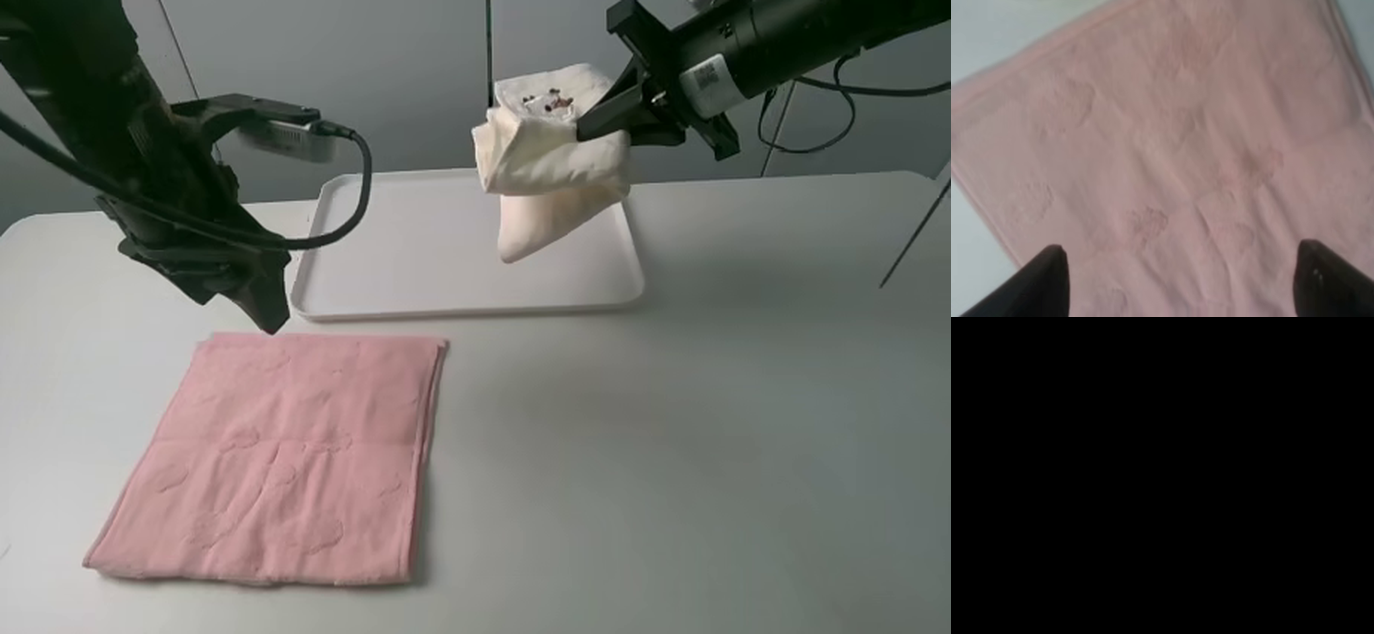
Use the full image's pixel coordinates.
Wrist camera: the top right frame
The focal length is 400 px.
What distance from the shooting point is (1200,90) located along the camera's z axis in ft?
0.726

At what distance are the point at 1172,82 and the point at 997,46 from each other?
0.308 feet

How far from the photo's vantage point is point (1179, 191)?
23.4 centimetres

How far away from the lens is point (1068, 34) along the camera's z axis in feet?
0.701

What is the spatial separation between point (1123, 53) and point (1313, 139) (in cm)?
11.8

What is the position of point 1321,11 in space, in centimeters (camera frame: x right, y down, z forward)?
(8.6, -7.9, 22.0)

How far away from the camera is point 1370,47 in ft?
0.755

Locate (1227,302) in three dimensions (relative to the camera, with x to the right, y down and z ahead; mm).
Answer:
(41, 92, 255)

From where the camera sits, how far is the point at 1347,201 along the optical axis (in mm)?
243

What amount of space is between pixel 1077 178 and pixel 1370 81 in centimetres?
18.0

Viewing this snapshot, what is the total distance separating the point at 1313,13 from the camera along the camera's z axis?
21.9cm

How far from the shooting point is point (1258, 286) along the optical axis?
0.252 meters

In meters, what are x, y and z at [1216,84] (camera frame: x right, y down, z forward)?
(0.030, -0.039, 0.221)

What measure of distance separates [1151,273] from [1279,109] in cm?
12.3

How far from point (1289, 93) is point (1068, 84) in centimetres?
12.2

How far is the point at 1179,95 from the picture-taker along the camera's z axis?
221 millimetres

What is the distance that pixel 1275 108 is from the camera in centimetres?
22.7

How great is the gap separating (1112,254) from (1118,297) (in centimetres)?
3.0
